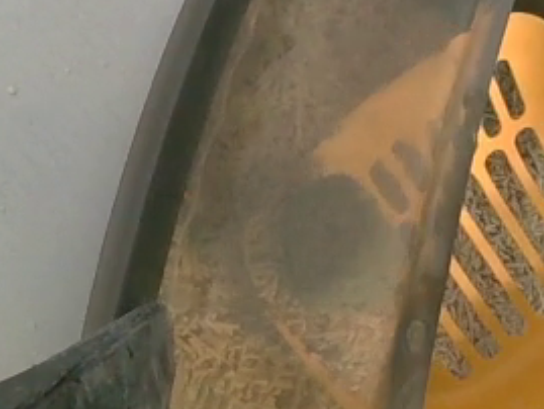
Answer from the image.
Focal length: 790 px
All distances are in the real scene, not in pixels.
| the spot at (239, 308) ↔ the spot at (251, 110) distance | 39mm. |
| the spot at (239, 308) depth (from camera) | 147mm. |
| point-to-point distance the spot at (433, 199)–the spot at (263, 284) | 35mm. |
| the spot at (433, 199) range from camera | 130mm. |
| camera depth of the spot at (336, 132) | 144mm. |
| measured depth of the spot at (251, 110) | 157mm. |
| the spot at (417, 266) distance from lens | 129mm. |
| depth reading for the spot at (397, 90) | 139mm. |
